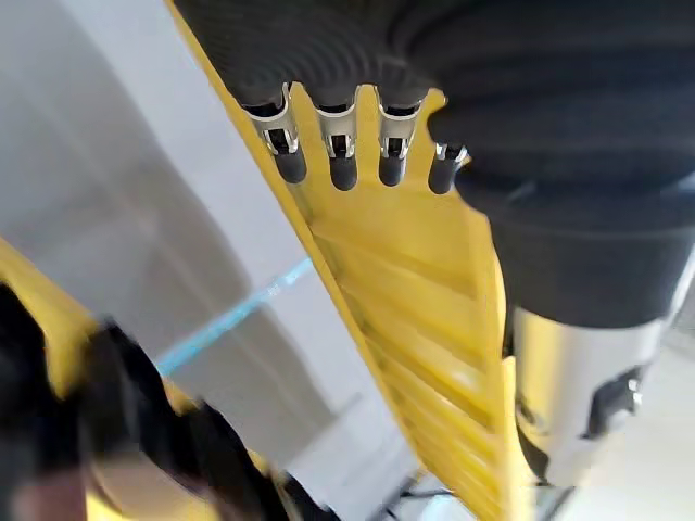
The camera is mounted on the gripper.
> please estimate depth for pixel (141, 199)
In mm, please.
736
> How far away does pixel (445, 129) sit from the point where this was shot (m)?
0.065
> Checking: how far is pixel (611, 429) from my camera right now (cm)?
11.0
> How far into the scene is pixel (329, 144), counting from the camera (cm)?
16.9
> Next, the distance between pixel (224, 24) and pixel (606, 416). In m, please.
0.145
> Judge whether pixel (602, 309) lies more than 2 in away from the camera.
yes
